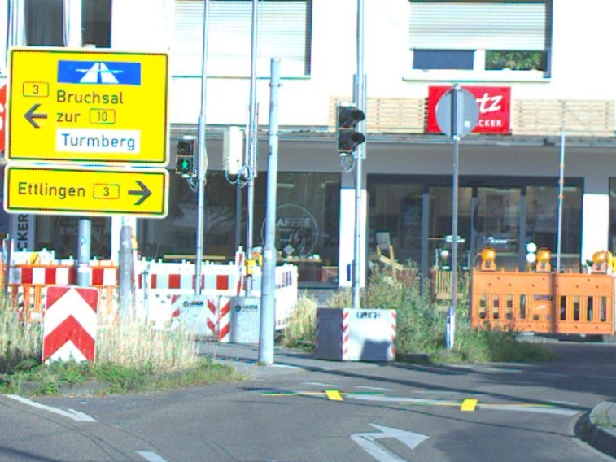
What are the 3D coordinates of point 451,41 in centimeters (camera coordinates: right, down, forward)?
(251, -332, 4915)

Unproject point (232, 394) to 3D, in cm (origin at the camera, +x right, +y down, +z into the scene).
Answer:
(-72, 155, 2672)

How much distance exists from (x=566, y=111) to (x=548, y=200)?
6.80 ft

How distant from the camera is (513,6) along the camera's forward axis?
49.0m

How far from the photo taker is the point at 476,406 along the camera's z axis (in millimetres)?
25688

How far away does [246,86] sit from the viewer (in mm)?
49494

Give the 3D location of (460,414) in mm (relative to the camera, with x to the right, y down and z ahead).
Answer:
(1334, 1586, 24366)

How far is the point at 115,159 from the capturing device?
29.1 m

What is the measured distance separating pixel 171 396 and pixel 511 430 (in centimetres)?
453

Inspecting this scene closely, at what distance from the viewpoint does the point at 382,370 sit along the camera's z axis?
31.1 m

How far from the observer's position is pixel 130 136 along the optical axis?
1146 inches

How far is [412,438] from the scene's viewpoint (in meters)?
21.3

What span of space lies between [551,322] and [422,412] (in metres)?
18.1

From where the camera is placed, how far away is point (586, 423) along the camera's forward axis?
2374cm

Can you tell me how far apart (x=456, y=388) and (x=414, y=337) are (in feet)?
15.8

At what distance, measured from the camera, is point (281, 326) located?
1455 inches
